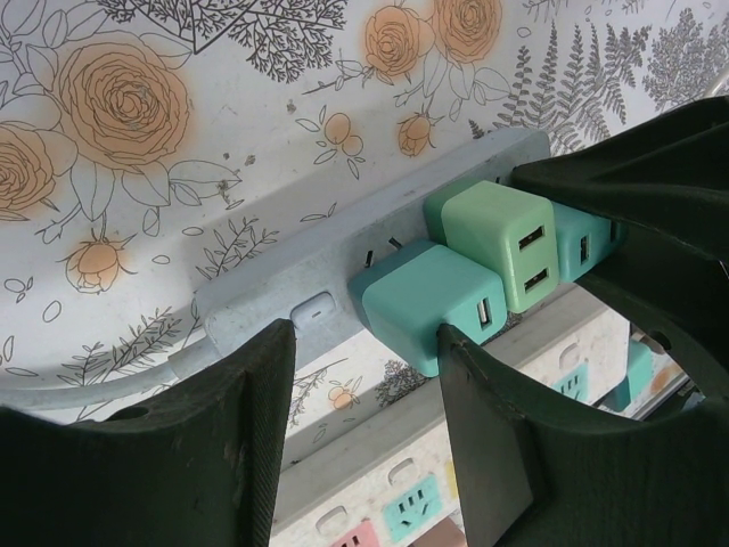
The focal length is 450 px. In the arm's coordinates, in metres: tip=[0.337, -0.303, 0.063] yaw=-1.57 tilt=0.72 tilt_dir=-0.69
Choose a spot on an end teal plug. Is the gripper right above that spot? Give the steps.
End teal plug: at (427, 302)
Going straight down, the gripper lands at: (326, 300)
Gap right in the picture ≈ 0.021 m
Gap up in the picture ≈ 0.008 m
Picture right, in the arm's axes = (cos(yaw), sin(yaw)) = (cos(-1.57), sin(-1.57)) = (0.001, -1.000)
Picture up, in the arm's axes = (-sin(yaw), cos(yaw)) = (1.000, 0.001)
Move = gap right · picture right + gap up · picture up = 0.021 · (0.001, -1.000) + 0.008 · (1.000, 0.001) = (0.008, -0.021) m
New position = tip + move = (0.337, -0.303) + (0.008, -0.021) = (0.345, -0.324) m
Distance to move = √(0.008² + (-0.021)²) = 0.022 m
Lined up (within 0.02 m)? 0.022 ≥ 0.02, so no
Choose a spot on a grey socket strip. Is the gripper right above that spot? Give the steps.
Grey socket strip: at (273, 291)
Going straight down, the gripper lands at: (326, 300)
Gap right in the picture ≈ -0.021 m
Gap up in the picture ≈ 0.007 m
Picture right, in the arm's axes = (cos(yaw), sin(yaw)) = (cos(-1.57), sin(-1.57)) = (0.001, -1.000)
Picture up, in the arm's axes = (-sin(yaw), cos(yaw)) = (1.000, 0.001)
Move = gap right · picture right + gap up · picture up = -0.021 · (0.001, -1.000) + 0.007 · (1.000, 0.001) = (0.007, 0.021) m
New position = tip + move = (0.337, -0.303) + (0.007, 0.021) = (0.344, -0.282) m
Distance to move = √(0.007² + 0.021²) = 0.022 m
Lined up (within 0.02 m)? 0.022 ≥ 0.02, so no
